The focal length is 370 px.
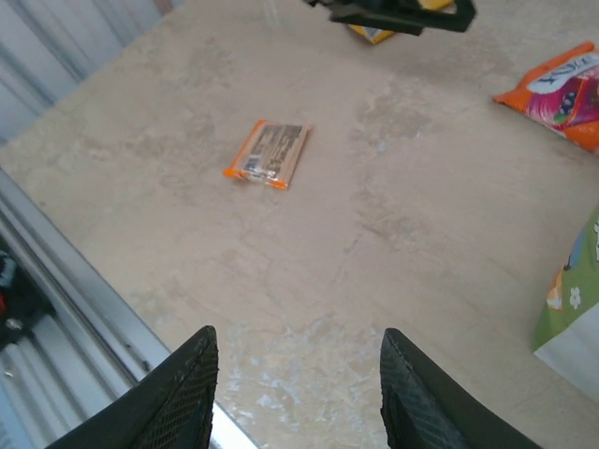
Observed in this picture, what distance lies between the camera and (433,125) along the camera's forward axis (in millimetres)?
412

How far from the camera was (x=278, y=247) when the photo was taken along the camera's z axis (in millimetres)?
378

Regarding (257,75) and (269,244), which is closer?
(269,244)

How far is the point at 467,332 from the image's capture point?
0.30 metres

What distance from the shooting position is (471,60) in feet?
1.48

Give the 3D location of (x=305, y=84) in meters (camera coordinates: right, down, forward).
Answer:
(0.011, -0.187, 0.499)

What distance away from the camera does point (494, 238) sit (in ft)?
1.08

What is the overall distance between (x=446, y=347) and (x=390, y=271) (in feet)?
0.26

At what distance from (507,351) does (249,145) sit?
0.34 meters

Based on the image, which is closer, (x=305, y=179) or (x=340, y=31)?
(x=305, y=179)

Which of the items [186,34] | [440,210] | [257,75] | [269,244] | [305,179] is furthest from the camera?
[186,34]

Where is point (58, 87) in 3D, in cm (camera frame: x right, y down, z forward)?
(-44.4, -25.1, 67.8)

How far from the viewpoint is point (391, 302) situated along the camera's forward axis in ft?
1.06

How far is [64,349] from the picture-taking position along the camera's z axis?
378mm

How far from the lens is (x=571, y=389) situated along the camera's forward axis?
26.1 centimetres

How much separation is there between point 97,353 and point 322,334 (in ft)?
0.75

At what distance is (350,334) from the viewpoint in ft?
1.04

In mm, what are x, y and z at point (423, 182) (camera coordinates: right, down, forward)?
(129, -40, 377)

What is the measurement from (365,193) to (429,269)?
104 millimetres

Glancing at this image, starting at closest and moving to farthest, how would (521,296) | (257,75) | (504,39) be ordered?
(521,296) → (504,39) → (257,75)

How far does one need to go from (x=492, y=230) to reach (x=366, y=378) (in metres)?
0.17

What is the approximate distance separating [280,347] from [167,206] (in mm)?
226

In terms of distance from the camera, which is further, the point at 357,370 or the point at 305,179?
the point at 305,179
